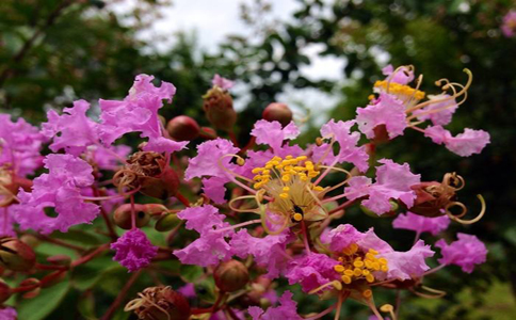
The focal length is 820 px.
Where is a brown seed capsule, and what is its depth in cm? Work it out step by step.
Position in the image: (148, 175)
Opposite edges: (118, 171), (178, 182)
Size in pixels = sqrt((178 - 118)**2 + (182 - 171)**2) = 61 px
True size ~ 1.1 cm
Depth = focal length * true size / size in pixels = 820 * 1.1 / 61 = 14.8 cm
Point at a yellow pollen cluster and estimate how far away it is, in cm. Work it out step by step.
Position in the image: (286, 173)
Opposite edges: (253, 178), (318, 171)
Size in pixels = sqrt((318 - 253)**2 + (178 - 171)**2) = 65 px
True size ~ 1.1 cm
Depth = focal length * true size / size in pixels = 820 * 1.1 / 65 = 13.9 cm
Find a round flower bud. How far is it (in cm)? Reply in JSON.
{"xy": [220, 109], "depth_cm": 17.2}
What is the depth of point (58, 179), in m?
0.14
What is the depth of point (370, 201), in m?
0.14
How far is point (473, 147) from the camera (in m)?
0.16
